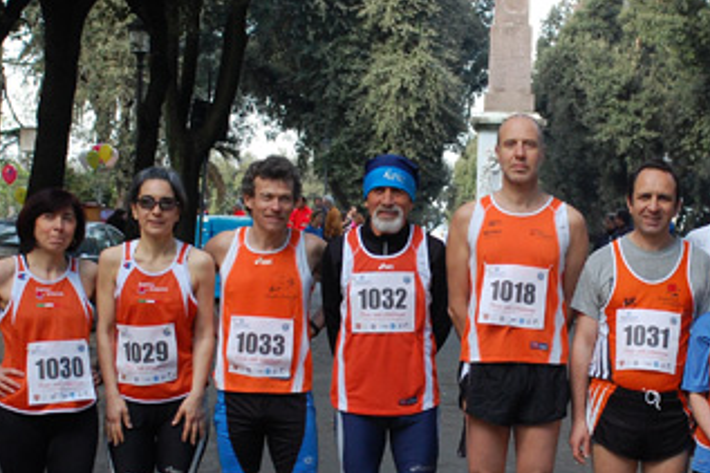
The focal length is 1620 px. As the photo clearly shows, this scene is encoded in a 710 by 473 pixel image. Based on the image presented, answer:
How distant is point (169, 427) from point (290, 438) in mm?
464

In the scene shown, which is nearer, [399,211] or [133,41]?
[399,211]

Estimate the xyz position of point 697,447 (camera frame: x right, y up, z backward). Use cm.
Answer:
(126, -77, -586)

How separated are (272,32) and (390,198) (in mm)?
44014

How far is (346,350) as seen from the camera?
6201mm

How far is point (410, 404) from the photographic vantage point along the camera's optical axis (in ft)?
20.2

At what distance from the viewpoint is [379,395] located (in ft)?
20.2

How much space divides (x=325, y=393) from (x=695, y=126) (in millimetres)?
31513

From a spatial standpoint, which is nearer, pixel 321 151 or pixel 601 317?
pixel 601 317

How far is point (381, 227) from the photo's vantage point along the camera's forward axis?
6234 millimetres

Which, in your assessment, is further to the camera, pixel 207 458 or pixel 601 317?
pixel 207 458

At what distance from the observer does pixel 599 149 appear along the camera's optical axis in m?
65.9

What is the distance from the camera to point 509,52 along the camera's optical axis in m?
32.0

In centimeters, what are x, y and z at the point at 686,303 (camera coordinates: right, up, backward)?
(123, -25, -593)

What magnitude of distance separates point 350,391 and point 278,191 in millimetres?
822

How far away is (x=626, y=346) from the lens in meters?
5.87

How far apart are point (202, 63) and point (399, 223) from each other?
4460 centimetres

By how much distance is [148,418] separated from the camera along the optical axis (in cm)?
626

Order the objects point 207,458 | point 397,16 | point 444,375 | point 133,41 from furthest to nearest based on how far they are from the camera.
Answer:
point 397,16
point 133,41
point 444,375
point 207,458

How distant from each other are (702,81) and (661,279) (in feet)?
129

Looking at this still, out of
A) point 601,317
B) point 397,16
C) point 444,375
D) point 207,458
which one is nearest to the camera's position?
point 601,317

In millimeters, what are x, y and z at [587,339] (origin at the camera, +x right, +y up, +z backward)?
(867, -383, -5988)

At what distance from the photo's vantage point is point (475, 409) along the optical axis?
6.03 m
